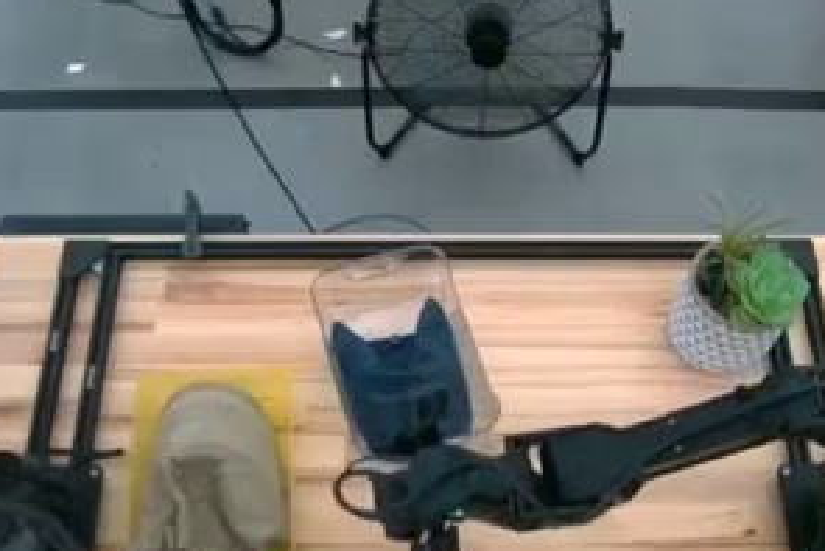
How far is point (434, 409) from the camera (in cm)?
84.2
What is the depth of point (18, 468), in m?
0.90
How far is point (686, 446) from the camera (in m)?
0.70
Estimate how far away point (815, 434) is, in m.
0.68
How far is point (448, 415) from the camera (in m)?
0.86
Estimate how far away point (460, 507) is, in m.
0.72
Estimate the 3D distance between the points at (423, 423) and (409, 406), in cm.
2.1
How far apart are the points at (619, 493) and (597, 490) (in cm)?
2.5
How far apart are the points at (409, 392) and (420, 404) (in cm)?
1.5
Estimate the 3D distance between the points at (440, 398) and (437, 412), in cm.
1.4
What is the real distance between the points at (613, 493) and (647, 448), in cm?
4.7
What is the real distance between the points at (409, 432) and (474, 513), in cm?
13.9
